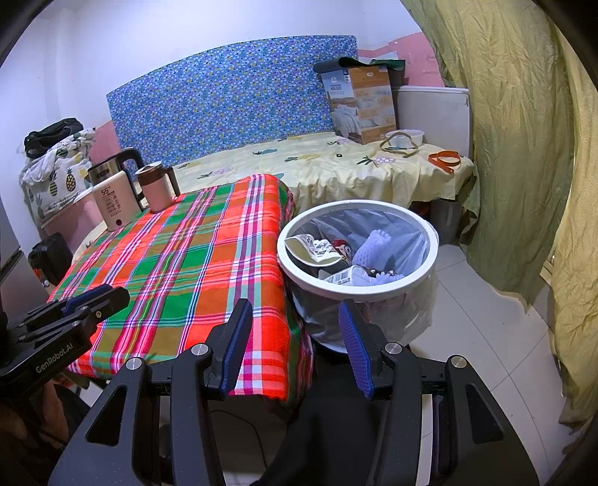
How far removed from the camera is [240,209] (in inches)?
18.95

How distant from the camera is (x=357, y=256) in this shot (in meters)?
0.388

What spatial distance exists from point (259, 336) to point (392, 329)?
17.5 cm

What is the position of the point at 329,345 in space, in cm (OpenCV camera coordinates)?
(5.4, 14.3, 31.0)

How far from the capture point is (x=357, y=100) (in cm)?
111.2

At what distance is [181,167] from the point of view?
1419mm

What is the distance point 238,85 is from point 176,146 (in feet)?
2.097

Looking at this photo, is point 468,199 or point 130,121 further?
point 130,121

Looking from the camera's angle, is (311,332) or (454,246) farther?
(454,246)

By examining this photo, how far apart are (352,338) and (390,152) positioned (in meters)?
1.149

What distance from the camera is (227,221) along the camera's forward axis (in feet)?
1.450

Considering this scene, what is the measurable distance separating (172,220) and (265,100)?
1329mm

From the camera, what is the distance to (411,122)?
3.758ft

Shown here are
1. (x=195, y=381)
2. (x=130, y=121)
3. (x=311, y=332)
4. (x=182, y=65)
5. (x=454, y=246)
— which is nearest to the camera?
(x=195, y=381)

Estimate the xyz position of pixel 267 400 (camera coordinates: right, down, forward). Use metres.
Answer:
(-0.022, 0.138, 0.173)

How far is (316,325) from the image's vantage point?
31.0 cm

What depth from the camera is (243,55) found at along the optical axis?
3.850 ft

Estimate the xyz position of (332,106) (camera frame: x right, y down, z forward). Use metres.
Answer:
(0.286, -1.004, 1.405)

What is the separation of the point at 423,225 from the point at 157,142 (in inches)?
70.30

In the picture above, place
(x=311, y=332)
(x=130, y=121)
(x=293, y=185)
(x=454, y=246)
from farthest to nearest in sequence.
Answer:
(x=130, y=121) → (x=454, y=246) → (x=293, y=185) → (x=311, y=332)

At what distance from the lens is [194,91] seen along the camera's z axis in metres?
1.250

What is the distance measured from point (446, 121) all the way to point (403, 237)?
1.006 m

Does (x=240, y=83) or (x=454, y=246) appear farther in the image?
(x=240, y=83)
